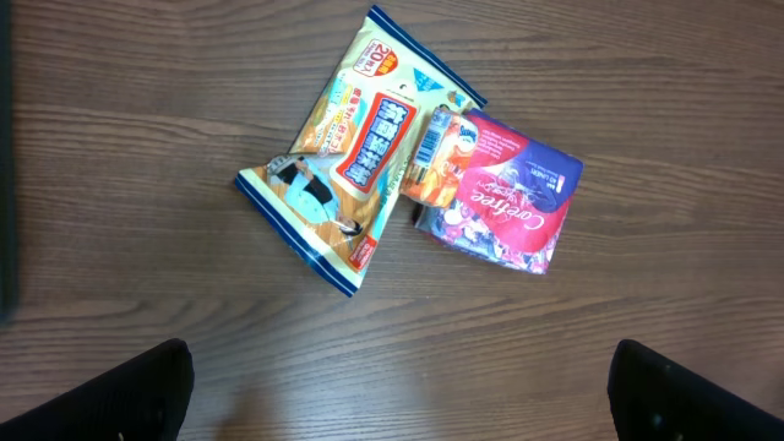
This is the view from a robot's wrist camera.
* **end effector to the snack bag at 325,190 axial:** 24.3 cm
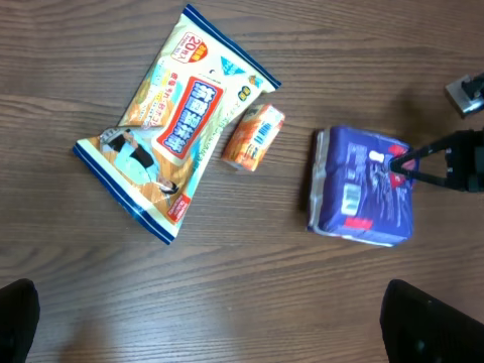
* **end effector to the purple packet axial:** 26.0 cm
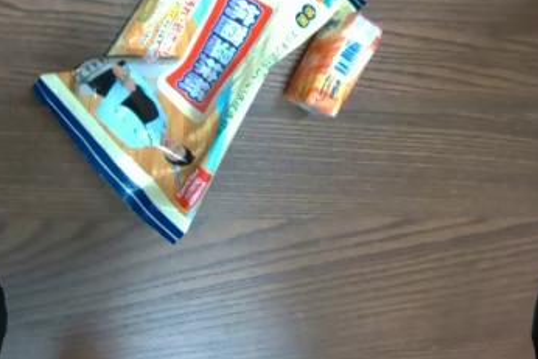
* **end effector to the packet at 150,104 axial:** 22.9 cm
